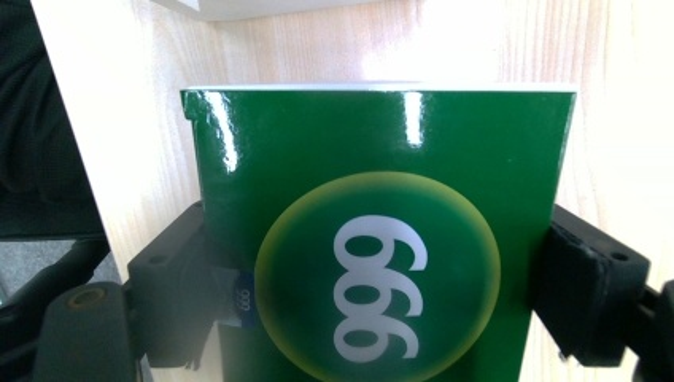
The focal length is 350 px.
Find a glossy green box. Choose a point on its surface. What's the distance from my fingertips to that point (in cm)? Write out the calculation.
Where the fingertips would meet: at (363, 210), depth ≈ 11.2 cm
Glossy green box: at (380, 183), depth ≈ 7.2 cm
Forward = object depth − fingertip depth = 7.2 − 11.2 = -4.0 cm
Right of the fingertips ≈ 0.0 cm
Down from the fingertips ≈ -0.8 cm
Total distance = √(forward² + right² + down²) = √((-4.0)² + 0.0² + (-0.8)²) = 4.1 cm
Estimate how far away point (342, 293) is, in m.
0.08
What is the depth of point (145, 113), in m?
0.22
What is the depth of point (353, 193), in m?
0.07
